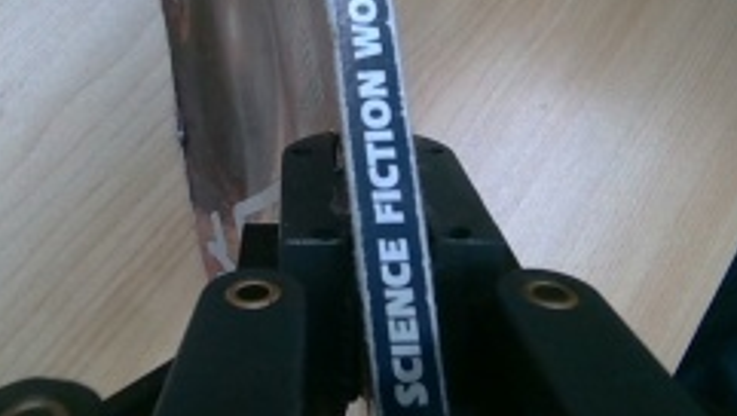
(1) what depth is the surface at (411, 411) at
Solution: approx. 7.2cm
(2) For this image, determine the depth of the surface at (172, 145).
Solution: approx. 23.7cm
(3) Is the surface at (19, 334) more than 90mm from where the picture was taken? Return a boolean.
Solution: true
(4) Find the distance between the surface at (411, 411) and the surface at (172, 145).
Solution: approx. 18.7cm
